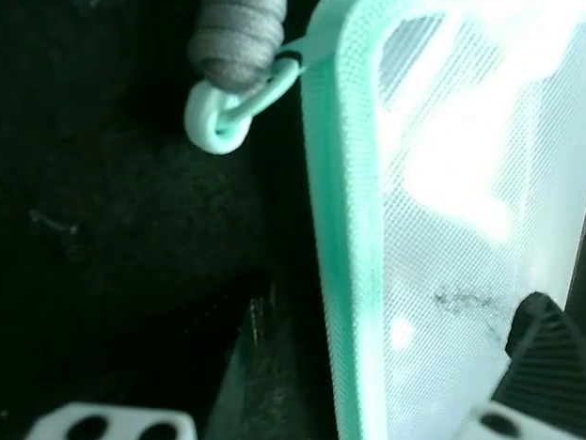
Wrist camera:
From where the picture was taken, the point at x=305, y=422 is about 17 centimeters away.
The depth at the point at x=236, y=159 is 12 centimeters.
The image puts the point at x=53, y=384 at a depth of 10 centimeters.
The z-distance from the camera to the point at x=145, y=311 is 11 centimeters.
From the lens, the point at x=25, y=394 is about 10 centimeters away.
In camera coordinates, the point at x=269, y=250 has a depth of 13 centimeters.
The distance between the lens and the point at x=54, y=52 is 8 centimeters.
